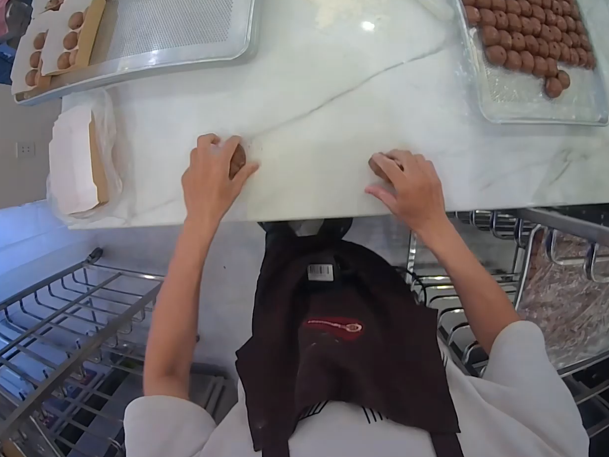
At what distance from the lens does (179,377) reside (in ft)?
1.174

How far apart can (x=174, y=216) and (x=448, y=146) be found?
50.7 centimetres

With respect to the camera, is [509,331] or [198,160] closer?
[509,331]

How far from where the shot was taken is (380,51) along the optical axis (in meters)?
0.437

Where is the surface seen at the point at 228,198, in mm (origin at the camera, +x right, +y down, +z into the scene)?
(-115, -43, 447)

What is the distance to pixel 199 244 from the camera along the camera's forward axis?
0.400 metres

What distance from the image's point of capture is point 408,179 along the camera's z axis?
1.357ft

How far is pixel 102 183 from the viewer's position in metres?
0.435

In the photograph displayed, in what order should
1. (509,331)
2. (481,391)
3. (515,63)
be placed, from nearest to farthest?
1. (481,391)
2. (509,331)
3. (515,63)

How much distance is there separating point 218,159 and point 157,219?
0.656 feet

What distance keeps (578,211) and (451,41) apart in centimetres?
96.8

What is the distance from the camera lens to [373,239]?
1.345 metres

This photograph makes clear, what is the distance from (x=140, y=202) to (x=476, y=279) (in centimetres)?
57.2

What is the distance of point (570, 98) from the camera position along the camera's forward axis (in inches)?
16.21

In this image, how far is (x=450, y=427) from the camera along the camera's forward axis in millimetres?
194

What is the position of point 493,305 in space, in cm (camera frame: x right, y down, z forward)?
(25.8, 11.0, 35.3)

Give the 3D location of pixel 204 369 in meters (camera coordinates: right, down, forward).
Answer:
(-0.233, 0.324, 0.622)

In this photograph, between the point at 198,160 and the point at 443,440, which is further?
the point at 198,160

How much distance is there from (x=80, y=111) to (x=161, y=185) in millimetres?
222

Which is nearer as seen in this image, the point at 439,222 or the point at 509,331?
the point at 509,331

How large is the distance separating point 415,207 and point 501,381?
265mm

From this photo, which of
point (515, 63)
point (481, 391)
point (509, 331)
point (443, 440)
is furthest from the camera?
point (515, 63)

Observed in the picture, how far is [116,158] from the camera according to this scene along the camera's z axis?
18.21 inches
